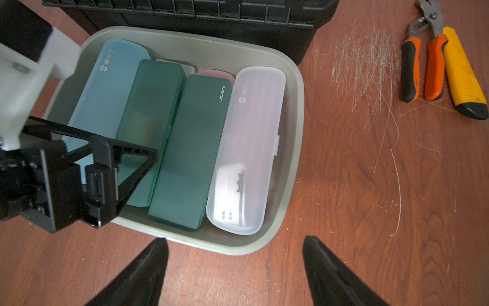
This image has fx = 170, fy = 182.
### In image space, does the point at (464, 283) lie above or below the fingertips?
below

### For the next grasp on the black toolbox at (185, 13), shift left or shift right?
left

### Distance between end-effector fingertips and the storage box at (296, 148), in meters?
approx. 0.144 m

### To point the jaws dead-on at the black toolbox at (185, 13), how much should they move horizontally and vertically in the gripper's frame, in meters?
0.069 m left, 0.137 m up

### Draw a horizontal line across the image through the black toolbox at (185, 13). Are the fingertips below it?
yes

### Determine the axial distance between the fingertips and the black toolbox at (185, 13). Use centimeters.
approx. 20.3 cm

